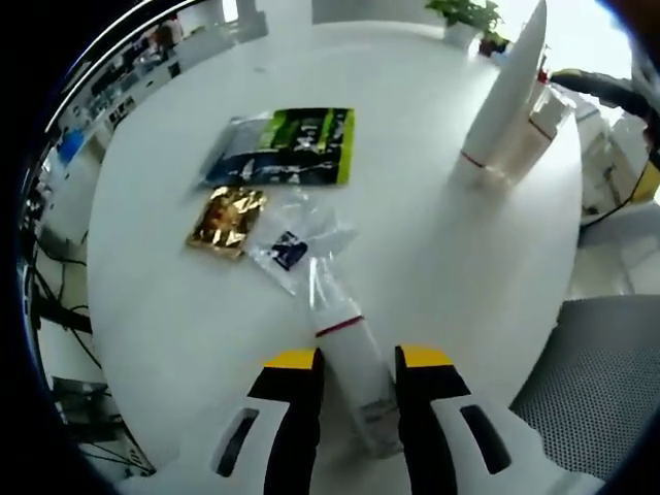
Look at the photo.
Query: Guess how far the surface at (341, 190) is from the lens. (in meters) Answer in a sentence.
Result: The depth of the surface at (341, 190) is 0.167 m.
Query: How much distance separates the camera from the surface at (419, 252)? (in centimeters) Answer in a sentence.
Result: Relative to the camera, the surface at (419, 252) sits at a depth of 14.9 cm.
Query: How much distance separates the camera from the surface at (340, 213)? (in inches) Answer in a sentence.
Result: The distance between the lens and the surface at (340, 213) is 6.3 in.
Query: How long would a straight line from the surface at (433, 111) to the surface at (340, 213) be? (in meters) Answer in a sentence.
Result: Measured point to point, the surface at (433, 111) and the surface at (340, 213) are 0.199 m apart.
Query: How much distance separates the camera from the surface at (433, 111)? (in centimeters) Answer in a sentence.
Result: The z-distance from the camera to the surface at (433, 111) is 22.2 cm.
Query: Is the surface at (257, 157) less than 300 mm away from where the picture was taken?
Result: Yes
